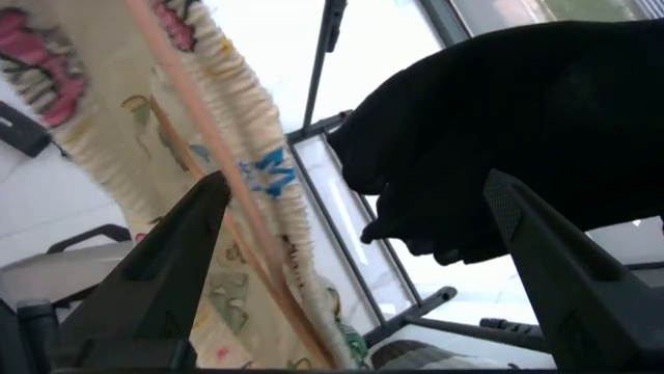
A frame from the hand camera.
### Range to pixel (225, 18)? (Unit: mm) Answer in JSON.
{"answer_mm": 1307}

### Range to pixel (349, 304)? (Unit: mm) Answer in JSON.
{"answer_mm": 1088}

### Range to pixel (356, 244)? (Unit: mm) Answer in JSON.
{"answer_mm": 1150}

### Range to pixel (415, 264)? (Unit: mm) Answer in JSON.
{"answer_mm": 1170}

